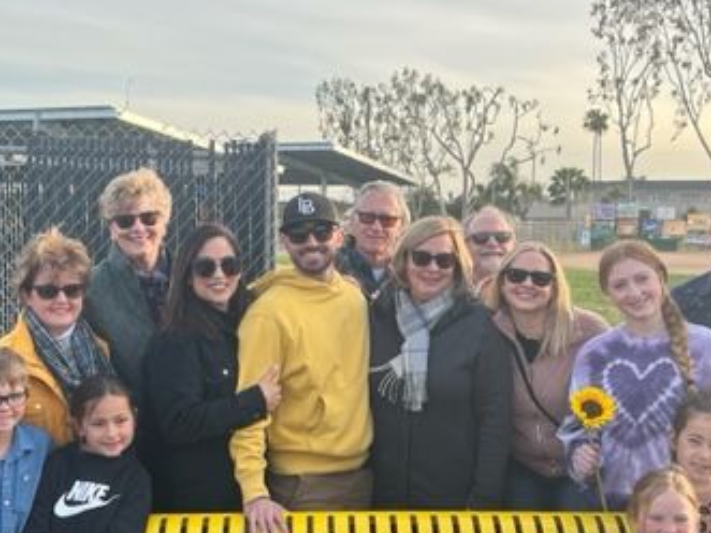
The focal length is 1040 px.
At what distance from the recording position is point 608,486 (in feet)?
12.5

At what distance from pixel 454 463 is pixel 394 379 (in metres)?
0.41

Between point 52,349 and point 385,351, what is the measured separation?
119 centimetres

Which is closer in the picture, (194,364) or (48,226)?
(194,364)

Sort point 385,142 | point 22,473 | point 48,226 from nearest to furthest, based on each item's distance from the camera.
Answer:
point 22,473
point 48,226
point 385,142

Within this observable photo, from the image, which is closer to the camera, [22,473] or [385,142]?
[22,473]

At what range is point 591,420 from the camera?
11.5ft

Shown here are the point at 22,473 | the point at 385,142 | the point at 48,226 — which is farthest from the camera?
the point at 385,142

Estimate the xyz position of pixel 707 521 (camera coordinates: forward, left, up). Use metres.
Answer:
(3.53, -1.20, -0.87)

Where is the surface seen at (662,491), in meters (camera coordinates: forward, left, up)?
(3.22, -0.95, -0.70)

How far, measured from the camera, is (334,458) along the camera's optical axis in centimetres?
382

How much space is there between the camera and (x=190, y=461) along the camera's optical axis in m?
3.84

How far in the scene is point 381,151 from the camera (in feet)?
254

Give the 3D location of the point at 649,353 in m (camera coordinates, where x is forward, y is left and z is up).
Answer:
(3.74, -1.05, -0.31)

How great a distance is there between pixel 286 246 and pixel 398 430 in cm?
80

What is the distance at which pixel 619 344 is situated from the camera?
3.78 meters

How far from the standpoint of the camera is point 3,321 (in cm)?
687

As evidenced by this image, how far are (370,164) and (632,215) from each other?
35.6 metres

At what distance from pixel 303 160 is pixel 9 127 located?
60.8ft

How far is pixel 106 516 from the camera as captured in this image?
3.45m

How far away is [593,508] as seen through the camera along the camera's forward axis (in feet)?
13.1

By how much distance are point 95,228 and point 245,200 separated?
3.31ft

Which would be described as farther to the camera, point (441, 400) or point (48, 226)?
point (48, 226)
